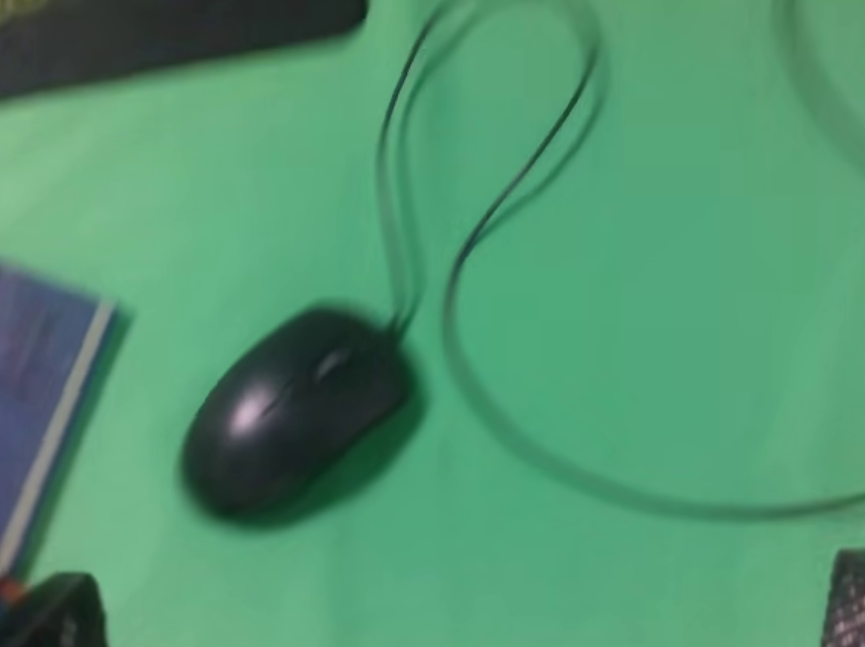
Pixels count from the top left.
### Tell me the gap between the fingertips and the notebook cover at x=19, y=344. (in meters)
About 0.362 meters.

